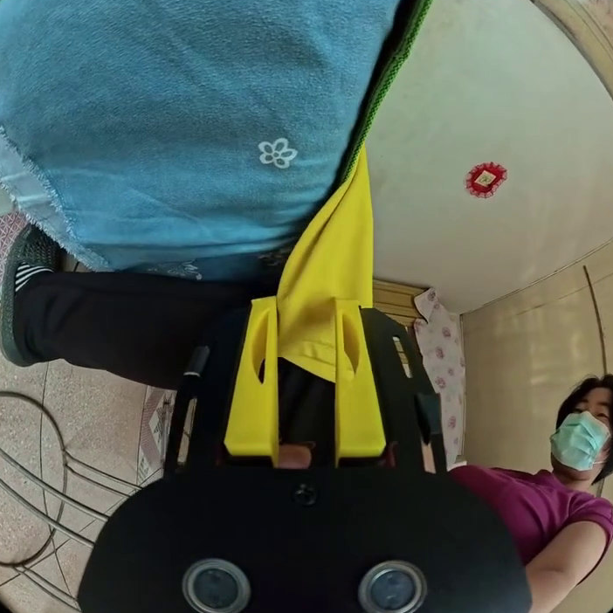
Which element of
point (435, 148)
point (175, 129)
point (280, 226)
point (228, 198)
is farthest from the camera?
point (435, 148)

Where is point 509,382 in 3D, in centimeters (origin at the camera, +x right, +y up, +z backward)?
(259.4, -95.8, -239.8)

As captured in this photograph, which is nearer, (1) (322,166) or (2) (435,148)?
(1) (322,166)

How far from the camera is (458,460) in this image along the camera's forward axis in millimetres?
2257

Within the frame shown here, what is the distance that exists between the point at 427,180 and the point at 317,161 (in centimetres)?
165.4

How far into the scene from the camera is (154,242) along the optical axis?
0.251m

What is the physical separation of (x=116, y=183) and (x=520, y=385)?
12.001 ft

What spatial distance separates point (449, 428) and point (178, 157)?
2.958 m

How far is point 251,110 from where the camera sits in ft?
0.426

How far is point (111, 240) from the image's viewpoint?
24.3 centimetres

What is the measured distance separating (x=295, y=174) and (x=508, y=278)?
3217 millimetres

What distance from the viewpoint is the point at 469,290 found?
2729mm

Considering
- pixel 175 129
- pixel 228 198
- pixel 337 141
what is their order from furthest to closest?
1. pixel 228 198
2. pixel 337 141
3. pixel 175 129

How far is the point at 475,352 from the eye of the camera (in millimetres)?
3049

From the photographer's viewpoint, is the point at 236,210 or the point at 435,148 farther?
the point at 435,148

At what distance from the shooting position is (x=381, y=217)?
184.2 cm

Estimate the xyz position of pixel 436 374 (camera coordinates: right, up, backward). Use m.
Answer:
(1.365, -0.709, -2.314)

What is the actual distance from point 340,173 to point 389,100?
1.265 metres

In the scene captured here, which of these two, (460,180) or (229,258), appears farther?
(460,180)

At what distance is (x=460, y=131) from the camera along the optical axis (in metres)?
1.027

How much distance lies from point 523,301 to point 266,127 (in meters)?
3.607

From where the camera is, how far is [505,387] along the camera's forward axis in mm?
2438

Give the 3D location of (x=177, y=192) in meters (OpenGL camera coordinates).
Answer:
(-0.122, 0.108, -0.200)
